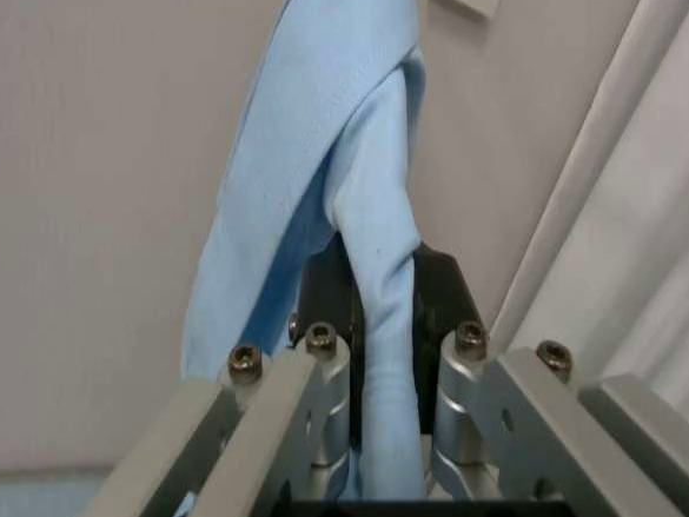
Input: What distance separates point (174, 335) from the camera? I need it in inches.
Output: around 17.3 inches
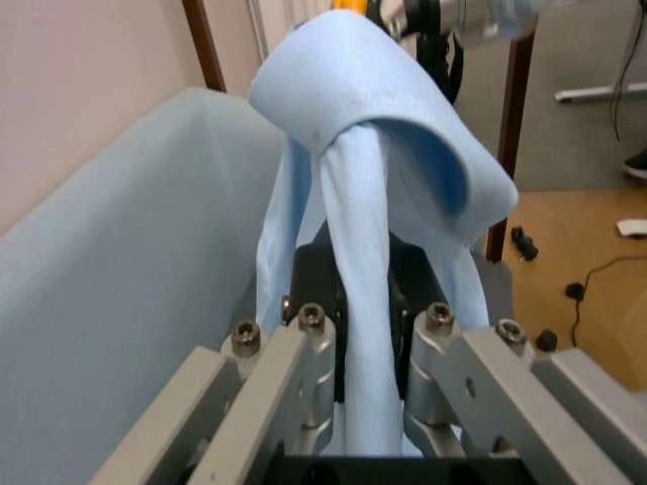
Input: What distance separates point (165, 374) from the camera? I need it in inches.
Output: around 23.6 inches
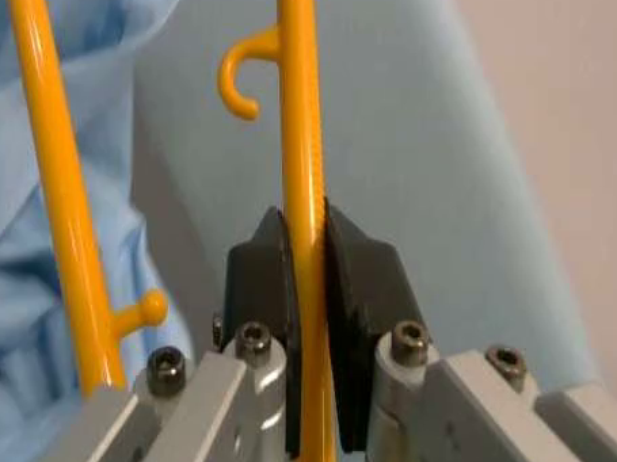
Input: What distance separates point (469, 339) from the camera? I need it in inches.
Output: around 19.5 inches
